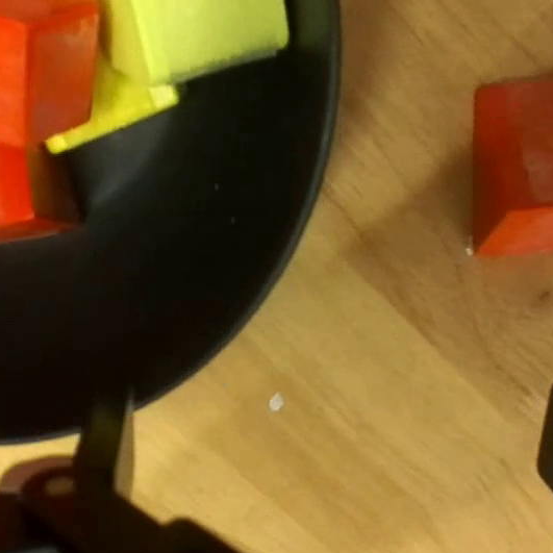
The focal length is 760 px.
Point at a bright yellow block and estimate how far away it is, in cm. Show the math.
Location: (190, 17)
Edges: (102, 25), (286, 25)
Span in pixels = 286 - 102 = 184 px
True span ≈ 3.9 cm
Depth = focal length × true span / span in pixels = 760 × 3.9 / 184 = 16.1 cm
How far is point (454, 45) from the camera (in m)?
0.195
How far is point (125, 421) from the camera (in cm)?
13.7
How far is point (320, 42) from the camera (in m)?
0.148
